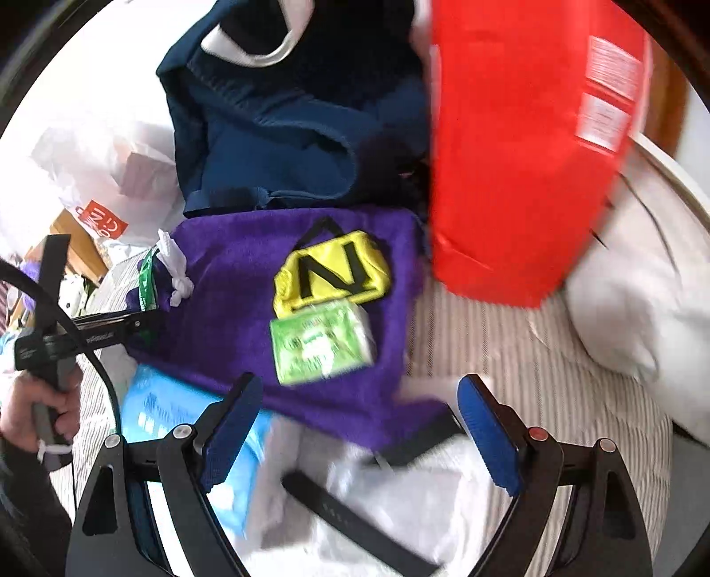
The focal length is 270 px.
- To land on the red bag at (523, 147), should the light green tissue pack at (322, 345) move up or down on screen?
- Up
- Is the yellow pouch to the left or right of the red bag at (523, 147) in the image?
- Left
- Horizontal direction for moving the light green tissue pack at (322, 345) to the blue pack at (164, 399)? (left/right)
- Left
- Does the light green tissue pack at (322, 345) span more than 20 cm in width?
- No
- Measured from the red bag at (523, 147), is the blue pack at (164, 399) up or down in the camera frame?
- Down
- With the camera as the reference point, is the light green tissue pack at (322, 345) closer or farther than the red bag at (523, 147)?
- Farther
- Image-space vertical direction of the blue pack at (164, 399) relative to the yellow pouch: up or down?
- Down
